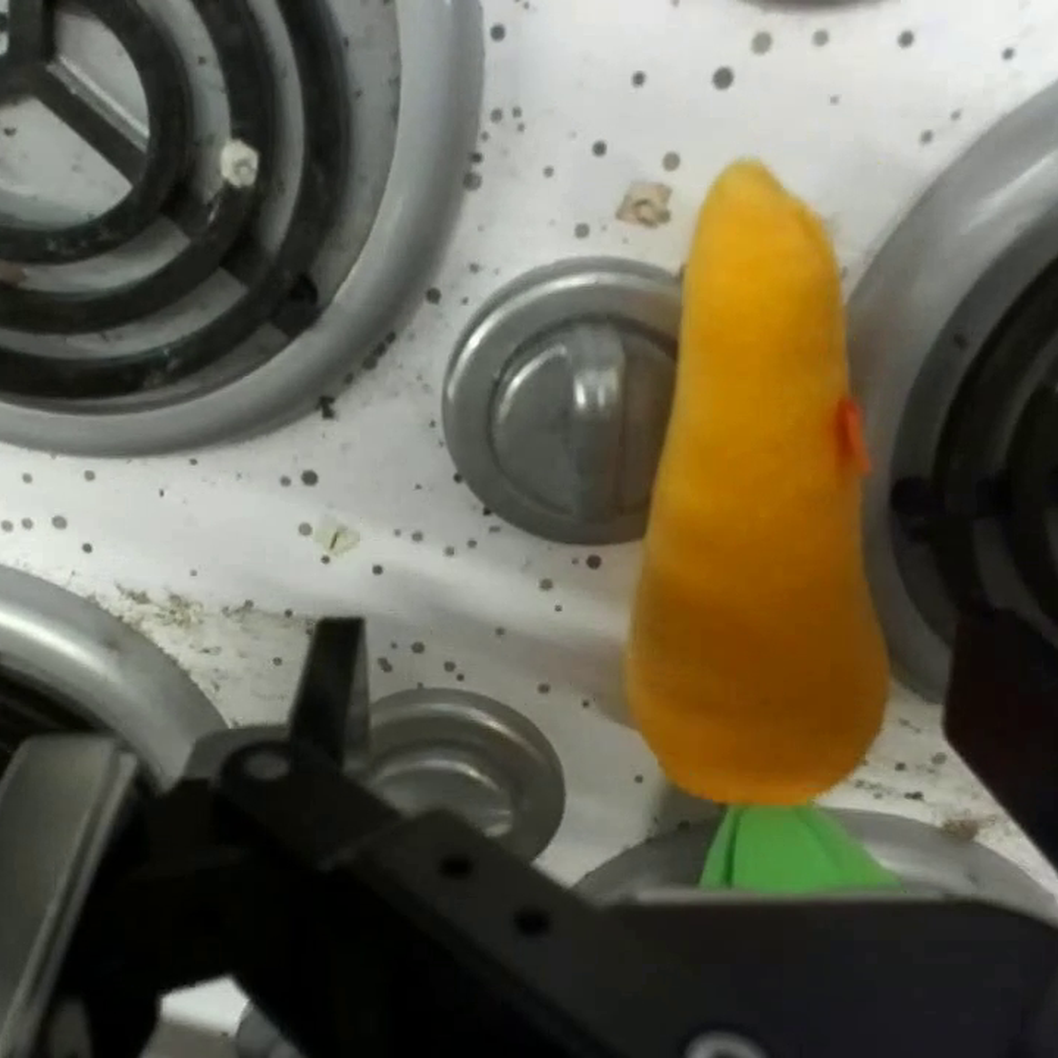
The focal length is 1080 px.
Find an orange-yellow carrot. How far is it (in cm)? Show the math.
Position in the image: (758, 515)
Opposite edges: (645, 530), (861, 527)
Size in the image = sqrt((861 - 645)^2 + (530 - 527)^2) = 216 px
Actual size: about 3.3 cm
Depth = focal length * actual size / size in the image = 1080 * 3.3 / 216 = 16.5 cm
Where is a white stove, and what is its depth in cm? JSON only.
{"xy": [243, 515], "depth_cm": 21.1}
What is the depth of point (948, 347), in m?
0.17
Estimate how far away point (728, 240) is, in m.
0.15
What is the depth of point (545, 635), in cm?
21.9
